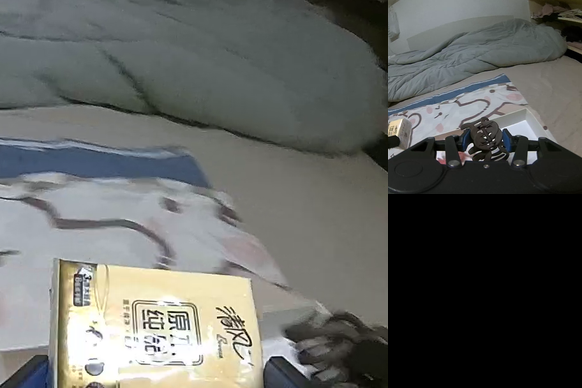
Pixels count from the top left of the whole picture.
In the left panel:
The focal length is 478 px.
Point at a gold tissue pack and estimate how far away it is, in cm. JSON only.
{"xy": [155, 340], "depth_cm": 14.0}
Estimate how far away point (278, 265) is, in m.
0.584
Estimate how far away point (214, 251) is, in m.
0.510
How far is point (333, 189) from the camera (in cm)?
86.3
